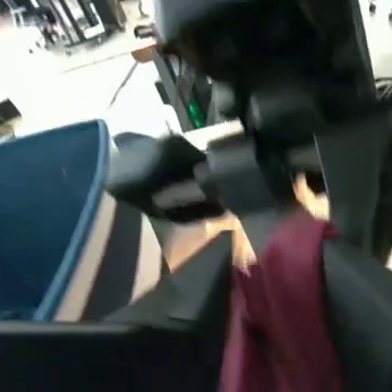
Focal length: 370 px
Reaching the cloth near x=276, y=307 means the fingers travel 0.3 centimeters to the left, 0.1 centimeters down and 2.2 centimeters back.
